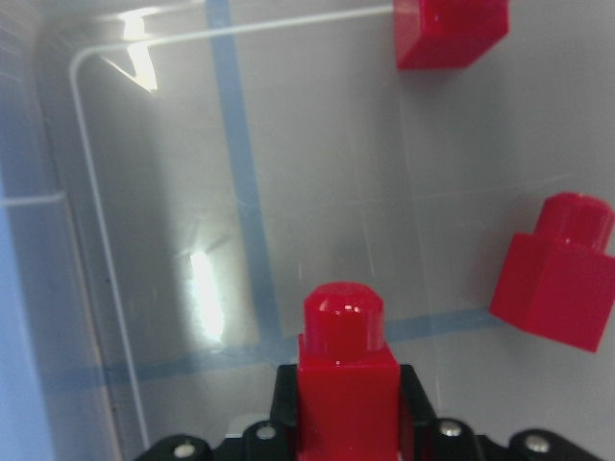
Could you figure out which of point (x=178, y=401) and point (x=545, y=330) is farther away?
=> Point (x=178, y=401).
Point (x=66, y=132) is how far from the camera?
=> 18.9 cm.
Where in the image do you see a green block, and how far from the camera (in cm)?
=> Not in frame.
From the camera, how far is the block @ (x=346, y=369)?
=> 13.3 cm.
